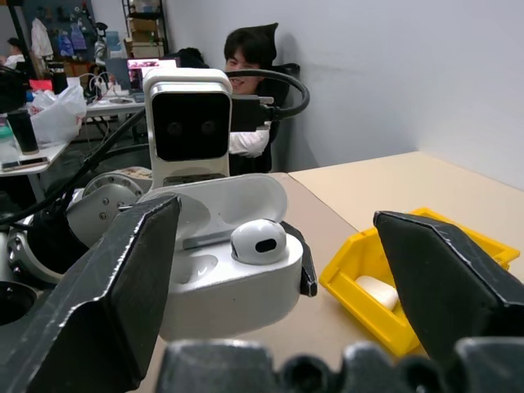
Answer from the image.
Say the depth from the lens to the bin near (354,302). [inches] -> 13 in
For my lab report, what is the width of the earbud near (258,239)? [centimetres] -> 2 cm
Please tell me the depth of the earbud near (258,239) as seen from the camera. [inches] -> 4 in
